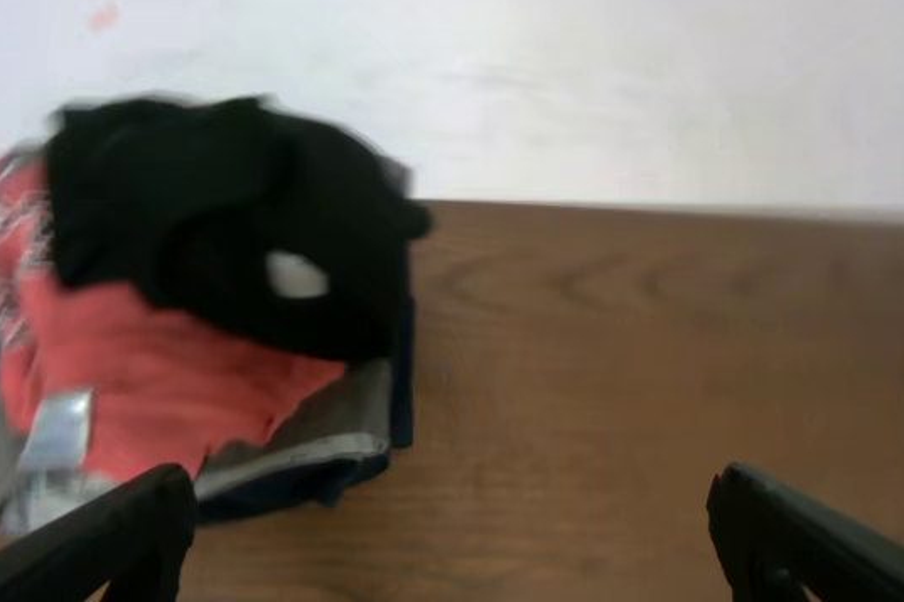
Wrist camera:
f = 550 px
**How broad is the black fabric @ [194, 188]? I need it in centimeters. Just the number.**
11.4

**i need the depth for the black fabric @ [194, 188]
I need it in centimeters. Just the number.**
24.8

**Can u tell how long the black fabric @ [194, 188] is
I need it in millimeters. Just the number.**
190

